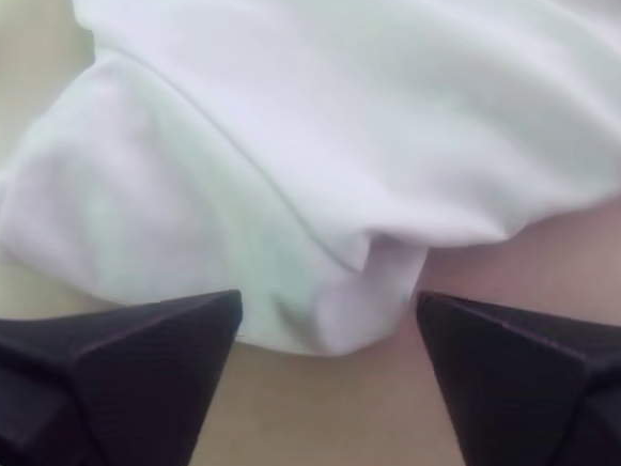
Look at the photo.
Compute the depth of the surface at 118,61 in camera coordinates. Round it. Say it as you would aloud.
Answer:
five inches
Compute the depth of the surface at 362,282 in camera coordinates. Round it. Say it as you would aloud.
Answer:
five inches
Compute the depth of the surface at 486,263 in camera coordinates. Round it. Say it as you would aloud.
Answer:
five inches
Compute the depth of the surface at 280,42 in camera coordinates. Round it. Say it as you would aloud.
Answer:
five inches
